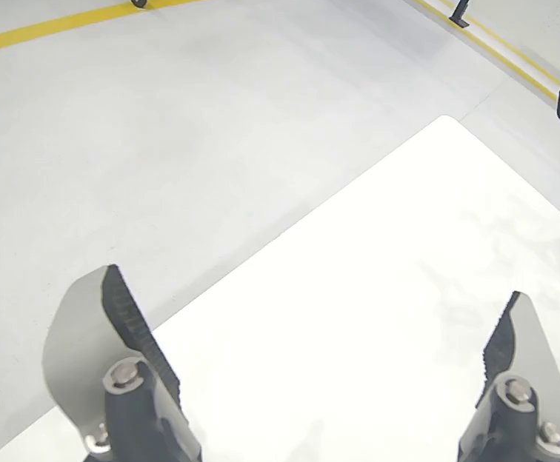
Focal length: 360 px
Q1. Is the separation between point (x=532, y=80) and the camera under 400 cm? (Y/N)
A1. Y

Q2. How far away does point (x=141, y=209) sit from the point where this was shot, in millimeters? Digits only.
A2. 1184

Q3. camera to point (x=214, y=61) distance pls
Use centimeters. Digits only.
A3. 172

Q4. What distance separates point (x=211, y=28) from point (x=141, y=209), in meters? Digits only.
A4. 1.15

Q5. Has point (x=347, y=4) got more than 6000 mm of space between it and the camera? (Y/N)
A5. N

